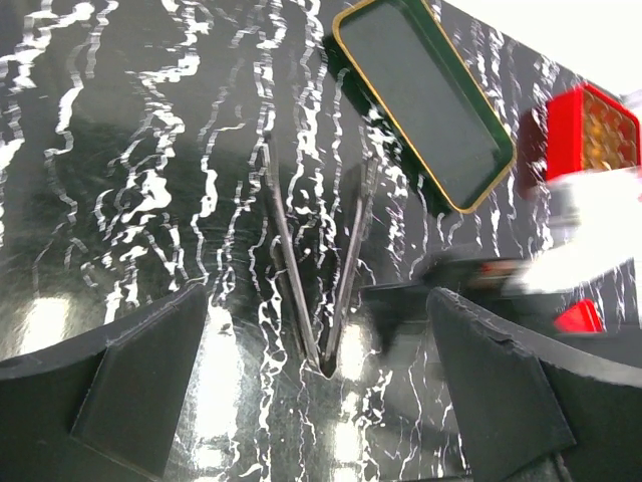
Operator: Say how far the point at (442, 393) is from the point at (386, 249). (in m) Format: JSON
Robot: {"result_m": 0.204}
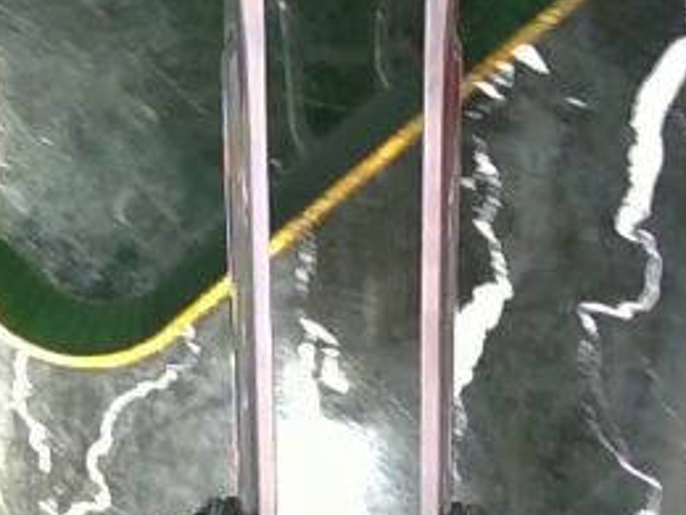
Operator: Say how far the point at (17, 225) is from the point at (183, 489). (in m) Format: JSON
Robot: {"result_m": 0.081}
